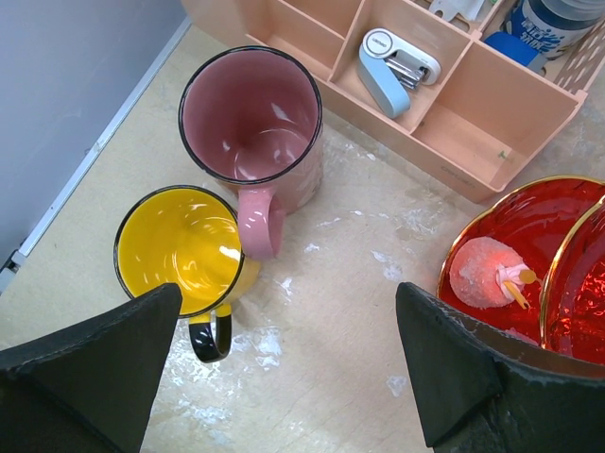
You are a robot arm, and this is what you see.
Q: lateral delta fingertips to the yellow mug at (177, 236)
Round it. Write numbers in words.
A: left: ten centimetres
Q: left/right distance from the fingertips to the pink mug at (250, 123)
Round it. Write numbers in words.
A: left: four centimetres
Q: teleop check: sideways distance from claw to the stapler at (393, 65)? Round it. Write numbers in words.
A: right: eight centimetres
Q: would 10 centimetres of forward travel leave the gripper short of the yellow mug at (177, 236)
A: yes
